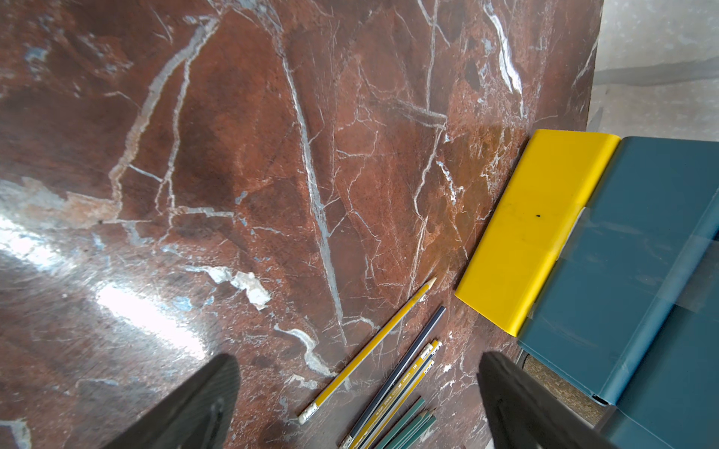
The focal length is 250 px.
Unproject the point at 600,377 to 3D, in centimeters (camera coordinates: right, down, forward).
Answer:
(18.9, 11.2, 19.5)

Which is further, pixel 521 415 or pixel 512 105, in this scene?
pixel 512 105

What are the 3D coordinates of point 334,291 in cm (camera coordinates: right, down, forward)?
(-1.9, 5.1, 20.1)

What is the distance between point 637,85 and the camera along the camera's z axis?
1.114ft

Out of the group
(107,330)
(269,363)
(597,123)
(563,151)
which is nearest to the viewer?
(107,330)

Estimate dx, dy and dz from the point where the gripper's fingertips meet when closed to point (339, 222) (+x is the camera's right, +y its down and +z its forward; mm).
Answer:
(-13, -51, 88)

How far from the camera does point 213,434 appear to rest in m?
0.081

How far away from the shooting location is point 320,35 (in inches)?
5.37

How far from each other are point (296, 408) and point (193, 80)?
23.8 centimetres

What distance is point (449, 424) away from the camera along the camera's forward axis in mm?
470

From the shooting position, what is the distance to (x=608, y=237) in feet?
0.704

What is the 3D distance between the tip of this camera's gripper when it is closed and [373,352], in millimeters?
179

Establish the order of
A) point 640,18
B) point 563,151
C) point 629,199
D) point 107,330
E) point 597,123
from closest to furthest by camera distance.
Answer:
point 107,330 → point 629,199 → point 563,151 → point 640,18 → point 597,123

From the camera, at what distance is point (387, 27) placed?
0.156 m

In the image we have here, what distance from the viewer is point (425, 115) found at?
0.643 ft

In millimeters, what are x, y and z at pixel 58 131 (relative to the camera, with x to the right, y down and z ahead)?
(-114, -33, 96)

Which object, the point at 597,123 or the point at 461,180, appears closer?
the point at 461,180

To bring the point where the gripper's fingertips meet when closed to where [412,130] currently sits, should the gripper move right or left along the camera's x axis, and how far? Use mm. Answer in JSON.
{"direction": "right", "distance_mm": 42}

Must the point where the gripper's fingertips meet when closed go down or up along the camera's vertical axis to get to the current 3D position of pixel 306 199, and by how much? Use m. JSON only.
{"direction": "up", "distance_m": 0.065}

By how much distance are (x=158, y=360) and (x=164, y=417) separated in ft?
0.343

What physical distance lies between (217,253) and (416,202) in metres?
0.157

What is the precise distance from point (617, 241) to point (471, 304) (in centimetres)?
13.5

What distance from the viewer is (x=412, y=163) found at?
20.4 cm

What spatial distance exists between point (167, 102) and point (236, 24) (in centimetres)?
4.6

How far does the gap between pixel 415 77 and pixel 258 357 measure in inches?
8.61

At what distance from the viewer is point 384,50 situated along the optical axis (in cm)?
15.9

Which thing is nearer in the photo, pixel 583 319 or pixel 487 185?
pixel 583 319
